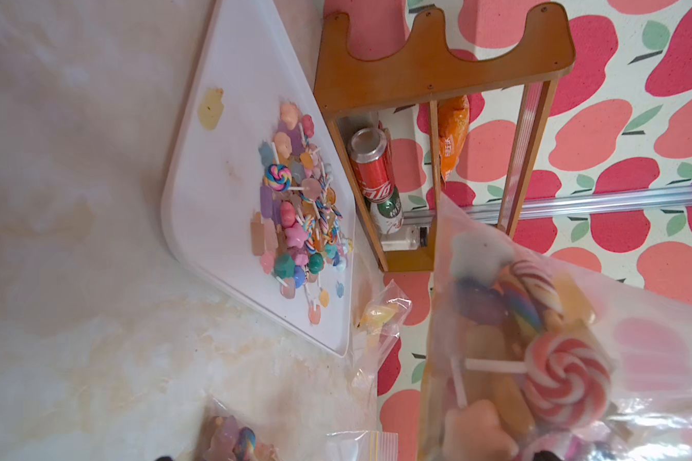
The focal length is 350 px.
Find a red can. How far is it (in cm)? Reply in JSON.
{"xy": [369, 142], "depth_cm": 53.6}
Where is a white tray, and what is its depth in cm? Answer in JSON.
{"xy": [248, 63], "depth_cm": 30.6}
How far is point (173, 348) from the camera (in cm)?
21.5
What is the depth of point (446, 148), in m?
0.542
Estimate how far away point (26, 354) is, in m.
0.140
